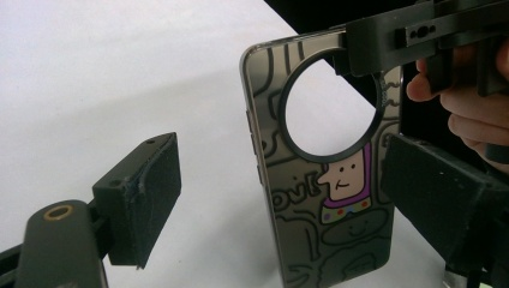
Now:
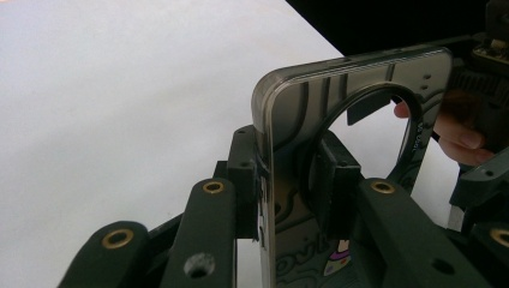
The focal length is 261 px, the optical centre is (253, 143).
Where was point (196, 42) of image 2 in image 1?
[194, 52]
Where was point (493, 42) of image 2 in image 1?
moved
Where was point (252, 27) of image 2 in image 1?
[251, 41]
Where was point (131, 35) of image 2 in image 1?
[128, 40]
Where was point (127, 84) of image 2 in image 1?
[120, 86]
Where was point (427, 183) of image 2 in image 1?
hidden
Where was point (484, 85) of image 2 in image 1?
moved
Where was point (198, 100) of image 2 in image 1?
[193, 106]
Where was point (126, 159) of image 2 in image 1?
[112, 160]
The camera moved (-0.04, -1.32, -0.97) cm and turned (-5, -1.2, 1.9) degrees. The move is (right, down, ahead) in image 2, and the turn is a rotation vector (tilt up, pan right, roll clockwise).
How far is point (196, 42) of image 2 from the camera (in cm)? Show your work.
In image 1: (194, 52)
Lens distortion: small
With the camera's turn undone = (194, 52) rotated by (5, 1.2, -1.9) degrees = (194, 28)
Parallax in y = 28 - 42 = -14 px
Pixels from centre = 28 - 143 = -115 px
Depth = (focal length * move down - pixels from centre * move ahead) / parallax = (261 * (-1.32) - (-115) * (-0.97)) / (-14) = (-344.52 - 111.55) / (-14) = -456.07 / (-14) = 32.6 cm
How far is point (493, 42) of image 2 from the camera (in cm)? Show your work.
In image 1: it moved, so can't triangulate
Depth ~ 16.3 cm
